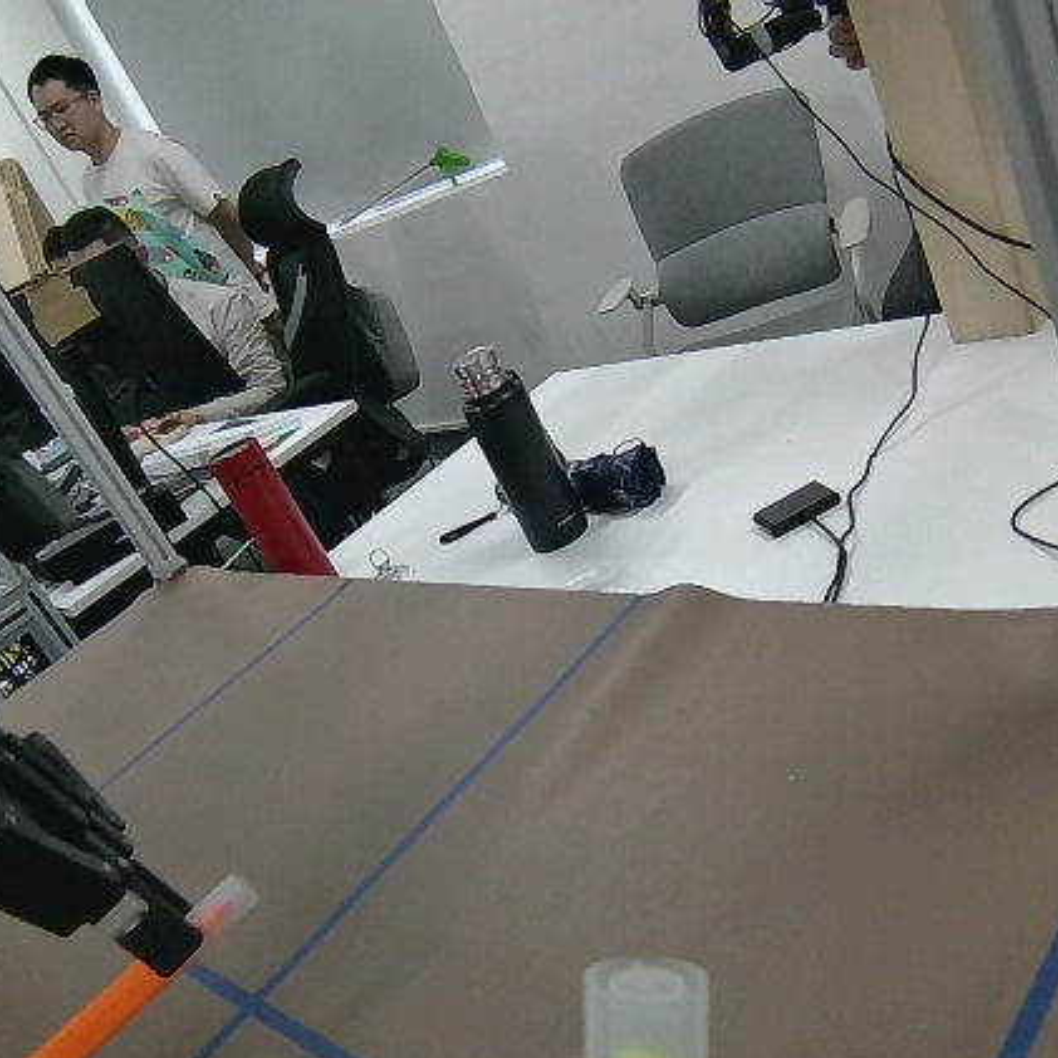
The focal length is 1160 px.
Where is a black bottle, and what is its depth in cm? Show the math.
Location: (503, 420)
Endpoints: (468, 352), (567, 542)
Size in pixels = sqrt((567 - 468)^2 + (542 - 352)^2) = 214 px
True size: about 23.0 cm
Distance from the camera = focal length * true size / size in pixels = 1160 * 23.0 / 214 = 124.7 cm
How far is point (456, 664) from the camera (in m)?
0.918
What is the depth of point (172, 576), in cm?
142.9
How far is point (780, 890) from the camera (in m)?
0.564
